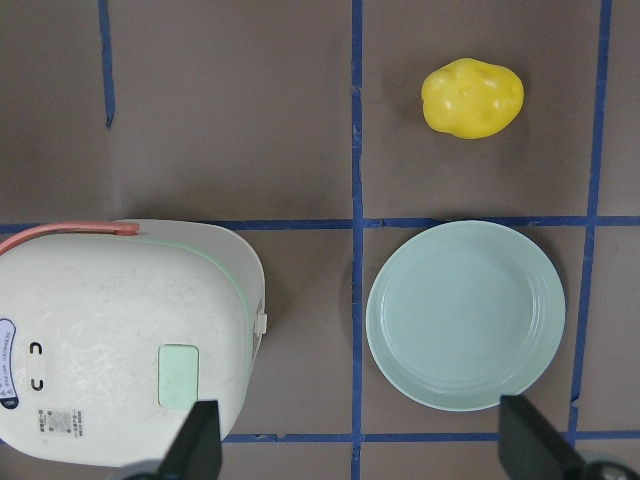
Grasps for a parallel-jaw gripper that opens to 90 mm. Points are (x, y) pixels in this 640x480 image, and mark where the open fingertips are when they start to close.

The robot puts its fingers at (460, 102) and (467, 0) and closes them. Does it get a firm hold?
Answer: No

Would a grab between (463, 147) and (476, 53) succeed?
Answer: Yes

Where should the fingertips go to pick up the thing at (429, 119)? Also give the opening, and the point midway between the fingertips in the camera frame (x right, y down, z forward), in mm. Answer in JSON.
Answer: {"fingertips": [[464, 149], [470, 51]], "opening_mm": 90, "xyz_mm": [133, -128, 436]}

